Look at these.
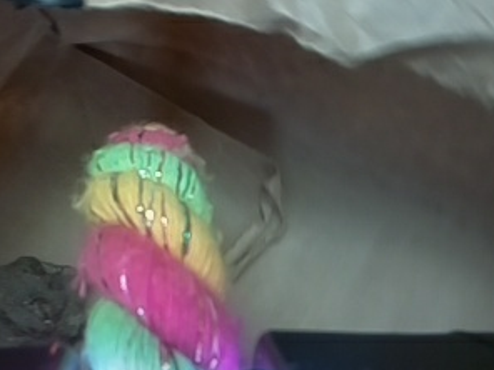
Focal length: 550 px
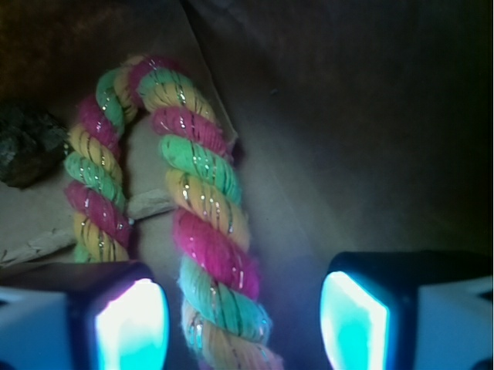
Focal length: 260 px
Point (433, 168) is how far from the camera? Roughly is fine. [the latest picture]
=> about 8 centimetres
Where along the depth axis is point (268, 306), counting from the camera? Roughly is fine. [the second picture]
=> about 8 centimetres
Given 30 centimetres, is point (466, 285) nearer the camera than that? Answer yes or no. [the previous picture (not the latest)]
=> yes
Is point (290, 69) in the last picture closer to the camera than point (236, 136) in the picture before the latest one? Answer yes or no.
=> yes
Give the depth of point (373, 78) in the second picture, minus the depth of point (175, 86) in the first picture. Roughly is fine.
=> -12 centimetres
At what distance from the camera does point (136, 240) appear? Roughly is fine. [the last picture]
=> about 9 centimetres
